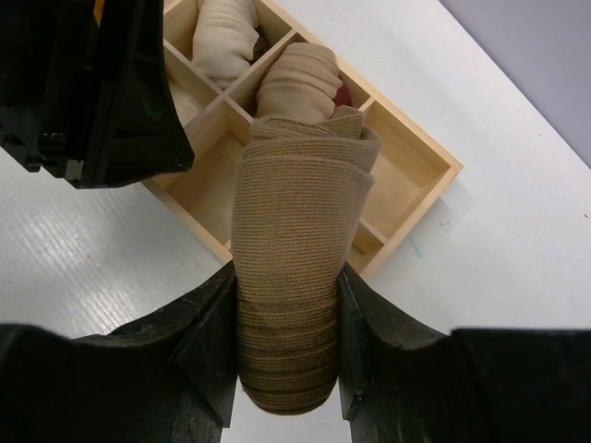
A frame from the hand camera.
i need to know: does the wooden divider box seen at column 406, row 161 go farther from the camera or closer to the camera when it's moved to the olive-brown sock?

closer

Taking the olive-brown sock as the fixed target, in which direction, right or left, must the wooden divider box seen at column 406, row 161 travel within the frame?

left

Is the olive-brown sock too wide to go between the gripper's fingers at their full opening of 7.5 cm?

nope

